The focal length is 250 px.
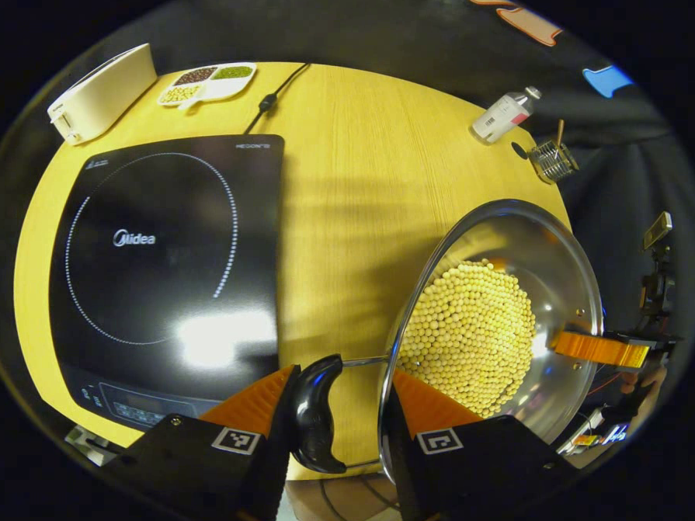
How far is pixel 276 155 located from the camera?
0.22 meters

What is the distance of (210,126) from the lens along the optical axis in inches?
10.22

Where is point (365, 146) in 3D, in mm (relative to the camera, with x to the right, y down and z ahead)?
(25, -179, 310)

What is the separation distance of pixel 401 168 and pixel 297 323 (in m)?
0.26

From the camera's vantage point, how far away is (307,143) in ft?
0.95

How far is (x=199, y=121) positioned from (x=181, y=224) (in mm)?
218

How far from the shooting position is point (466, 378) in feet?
0.54

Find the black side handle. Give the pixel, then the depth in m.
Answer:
[313, 415], 0.095 m

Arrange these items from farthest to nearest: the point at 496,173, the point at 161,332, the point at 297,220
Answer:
the point at 496,173, the point at 297,220, the point at 161,332

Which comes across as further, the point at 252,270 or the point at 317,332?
the point at 317,332

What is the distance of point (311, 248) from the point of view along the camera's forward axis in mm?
255

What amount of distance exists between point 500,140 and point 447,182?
0.870 ft

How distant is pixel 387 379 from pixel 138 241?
0.760ft

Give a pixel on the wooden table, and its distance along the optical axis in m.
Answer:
(348,200), 0.280 m

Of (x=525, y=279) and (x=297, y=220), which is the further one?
(x=297, y=220)

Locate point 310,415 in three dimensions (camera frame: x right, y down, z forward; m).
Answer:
(-0.017, 0.082, 0.095)

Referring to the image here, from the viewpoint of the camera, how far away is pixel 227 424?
0.222 feet

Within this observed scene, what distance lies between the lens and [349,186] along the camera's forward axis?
0.938 ft

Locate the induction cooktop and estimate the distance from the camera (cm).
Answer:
[168, 262], 17.0 cm

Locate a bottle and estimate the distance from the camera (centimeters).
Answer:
(504,116), 28.7 centimeters

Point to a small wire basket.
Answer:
[551,160]

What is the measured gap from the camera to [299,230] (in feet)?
0.84

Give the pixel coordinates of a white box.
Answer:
[103,102]
